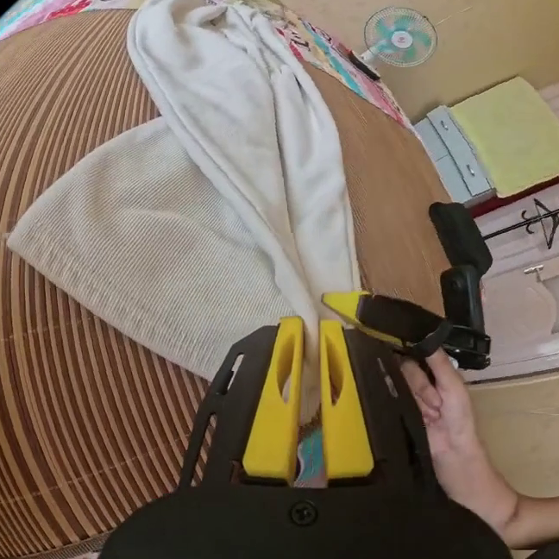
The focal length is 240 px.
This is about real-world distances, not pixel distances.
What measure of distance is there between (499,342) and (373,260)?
9.840 feet

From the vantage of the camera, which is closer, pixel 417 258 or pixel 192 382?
pixel 192 382

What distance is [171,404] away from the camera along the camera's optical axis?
0.637 feet

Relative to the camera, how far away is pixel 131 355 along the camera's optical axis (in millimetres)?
195

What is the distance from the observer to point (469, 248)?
2.770 ft

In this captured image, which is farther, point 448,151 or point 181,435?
point 448,151

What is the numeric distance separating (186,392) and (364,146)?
819 millimetres

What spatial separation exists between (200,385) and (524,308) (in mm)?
3303

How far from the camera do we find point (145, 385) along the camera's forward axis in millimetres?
193

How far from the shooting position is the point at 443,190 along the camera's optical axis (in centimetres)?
116.7

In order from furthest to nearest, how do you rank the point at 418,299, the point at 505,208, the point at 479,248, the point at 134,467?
the point at 505,208 → the point at 479,248 → the point at 418,299 → the point at 134,467

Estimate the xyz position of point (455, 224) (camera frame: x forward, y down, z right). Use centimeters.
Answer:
(86.0, -26.7, 73.2)

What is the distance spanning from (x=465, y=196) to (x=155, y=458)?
286.6 cm

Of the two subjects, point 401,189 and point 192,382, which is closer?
point 192,382

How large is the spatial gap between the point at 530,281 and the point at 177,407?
3322 millimetres

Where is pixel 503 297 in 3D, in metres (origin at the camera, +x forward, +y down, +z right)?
(2.079, 0.082, 2.597)

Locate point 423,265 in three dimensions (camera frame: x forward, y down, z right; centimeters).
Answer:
(67.6, -5.8, 44.1)

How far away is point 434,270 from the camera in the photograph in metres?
0.726

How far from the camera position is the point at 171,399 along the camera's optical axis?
0.642 ft

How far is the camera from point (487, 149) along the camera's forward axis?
1.776 metres

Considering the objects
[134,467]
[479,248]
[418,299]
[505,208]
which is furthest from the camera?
[505,208]

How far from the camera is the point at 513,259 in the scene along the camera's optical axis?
1.971m

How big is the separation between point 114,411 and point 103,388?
22 mm
